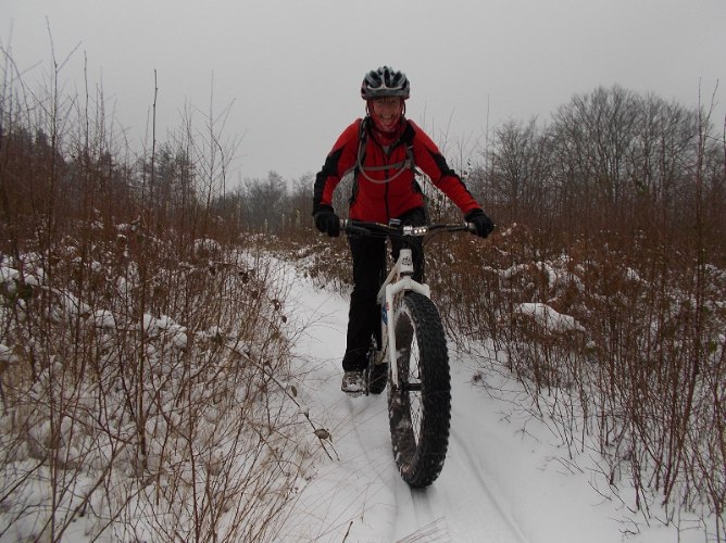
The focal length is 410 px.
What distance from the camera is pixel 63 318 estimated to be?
165 centimetres

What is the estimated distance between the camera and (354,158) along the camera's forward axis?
262 cm

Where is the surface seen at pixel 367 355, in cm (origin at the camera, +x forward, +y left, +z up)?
(288, -3, -60)

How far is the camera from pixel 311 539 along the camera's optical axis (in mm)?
1496

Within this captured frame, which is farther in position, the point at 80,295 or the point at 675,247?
the point at 675,247

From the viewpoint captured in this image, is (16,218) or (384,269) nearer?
(16,218)

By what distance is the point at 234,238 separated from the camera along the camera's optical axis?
3.90 m

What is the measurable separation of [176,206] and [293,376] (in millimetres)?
1414

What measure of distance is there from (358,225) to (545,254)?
1.79 meters

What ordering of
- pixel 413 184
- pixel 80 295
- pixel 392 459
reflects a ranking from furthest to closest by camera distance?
1. pixel 413 184
2. pixel 392 459
3. pixel 80 295

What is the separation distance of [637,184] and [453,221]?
2.29 metres

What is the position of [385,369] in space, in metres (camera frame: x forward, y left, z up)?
(2.79, -0.15, -0.67)

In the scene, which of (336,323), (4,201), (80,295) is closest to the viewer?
(4,201)

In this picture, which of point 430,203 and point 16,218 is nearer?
point 16,218

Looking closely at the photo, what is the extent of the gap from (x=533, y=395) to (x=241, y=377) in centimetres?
179

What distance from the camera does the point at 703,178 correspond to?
1723mm

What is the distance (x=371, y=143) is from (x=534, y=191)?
189 cm

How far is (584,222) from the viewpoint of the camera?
311cm

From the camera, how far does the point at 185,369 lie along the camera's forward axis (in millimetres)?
1955

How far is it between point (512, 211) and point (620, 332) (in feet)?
6.37

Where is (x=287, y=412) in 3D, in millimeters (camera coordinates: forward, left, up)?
(2523, 469, -873)

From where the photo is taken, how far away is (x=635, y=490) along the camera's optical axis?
1744 millimetres

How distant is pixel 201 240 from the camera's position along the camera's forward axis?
9.37 feet
